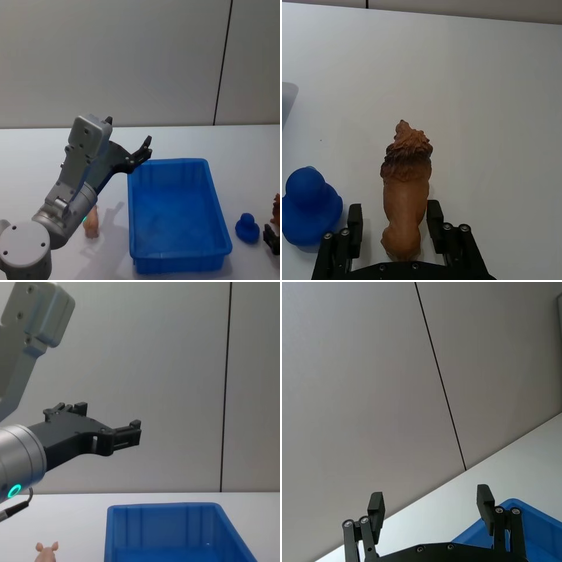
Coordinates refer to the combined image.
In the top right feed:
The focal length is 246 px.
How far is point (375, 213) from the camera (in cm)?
19.7
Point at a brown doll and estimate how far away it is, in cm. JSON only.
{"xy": [406, 180], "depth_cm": 16.4}
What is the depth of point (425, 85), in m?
0.301
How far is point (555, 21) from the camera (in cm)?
41.9
